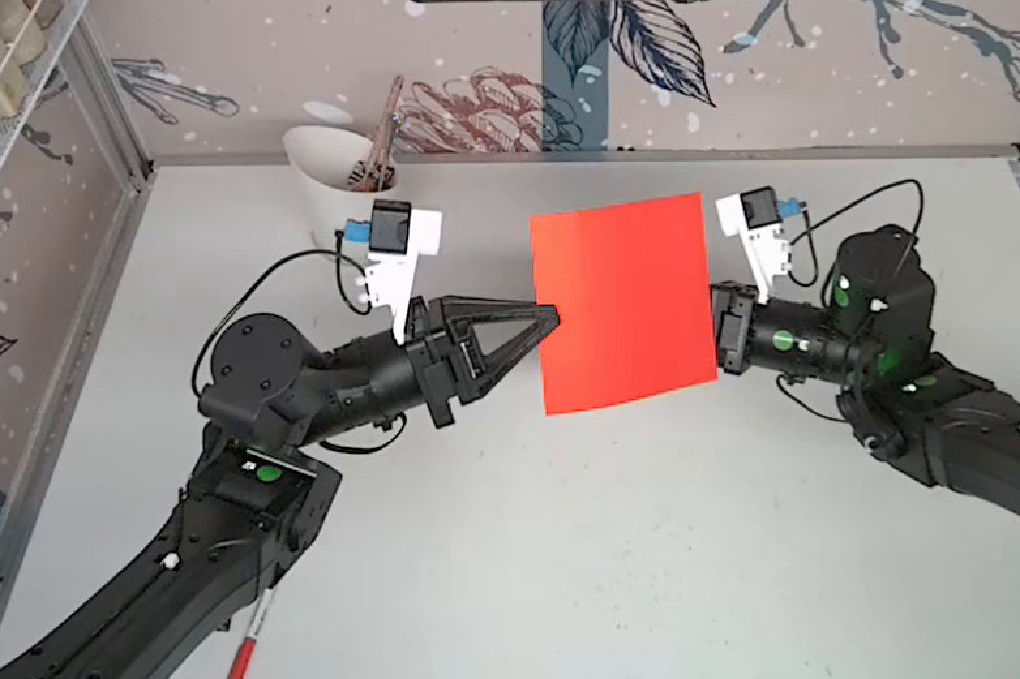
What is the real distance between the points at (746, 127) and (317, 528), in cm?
82.6
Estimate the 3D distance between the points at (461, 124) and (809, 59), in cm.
45.4
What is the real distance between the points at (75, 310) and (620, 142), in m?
0.71
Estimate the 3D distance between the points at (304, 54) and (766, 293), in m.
0.70
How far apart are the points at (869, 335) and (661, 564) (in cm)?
34.7
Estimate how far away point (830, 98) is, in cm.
123.6
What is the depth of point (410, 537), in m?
0.91
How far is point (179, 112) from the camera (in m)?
1.23
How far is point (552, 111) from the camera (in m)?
1.24
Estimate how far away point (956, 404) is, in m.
0.65
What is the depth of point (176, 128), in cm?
124.2
